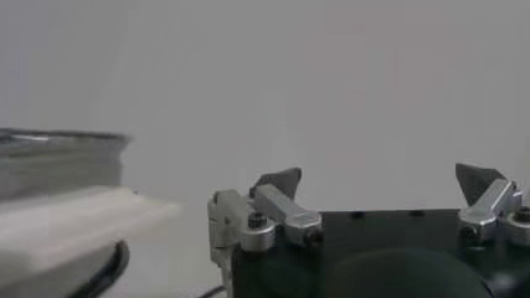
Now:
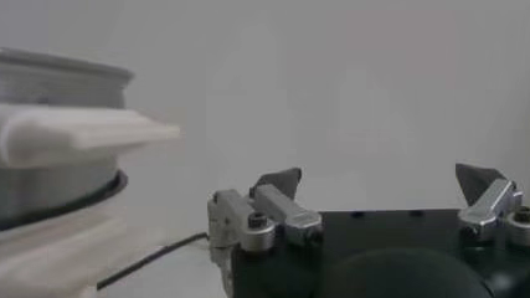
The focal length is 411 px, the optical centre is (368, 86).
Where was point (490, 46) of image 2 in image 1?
[521, 64]
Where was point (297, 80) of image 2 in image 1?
[315, 112]
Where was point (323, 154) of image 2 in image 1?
[347, 190]
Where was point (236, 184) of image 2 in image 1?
hidden
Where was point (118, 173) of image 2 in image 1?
[116, 247]
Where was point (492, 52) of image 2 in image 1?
[522, 71]
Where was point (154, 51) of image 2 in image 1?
[167, 91]
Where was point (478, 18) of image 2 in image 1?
[505, 34]
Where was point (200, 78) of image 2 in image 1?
[215, 116]
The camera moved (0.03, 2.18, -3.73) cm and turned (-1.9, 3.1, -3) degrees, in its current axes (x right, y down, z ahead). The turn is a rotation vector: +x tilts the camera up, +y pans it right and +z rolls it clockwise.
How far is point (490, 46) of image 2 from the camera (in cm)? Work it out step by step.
Match in image 1: (521, 64)
Lens distortion: small
Corrected for the turn = (521, 64) rotated by (1.9, -3.1, 3) degrees = (498, 58)
Disparity in y = 58 - 46 = 12 px
Pixels from centre = 58 - 86 = -28 px
Depth = (focal length * move down - pixels from centre * move ahead) / disparity = (411 * 2.18 - (-28) * (-3.73)) / 12 = (895.98 - 104.44) / 12 = 791.54 / 12 = 66.0 cm
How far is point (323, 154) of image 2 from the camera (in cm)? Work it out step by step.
Match in image 1: (347, 190)
Lens distortion: small
Corrected for the turn = (347, 190) rotated by (1.9, -3.1, 3) degrees = (320, 174)
Disparity in y = 174 - 154 = 20 px
Pixels from centre = 174 - 86 = 88 px
Depth = (focal length * move down - pixels from centre * move ahead) / disparity = (411 * 2.18 - 88 * (-3.73)) / 20 = (895.98 - (-328.24)) / 20 = 1224.22 / 20 = 61.2 cm
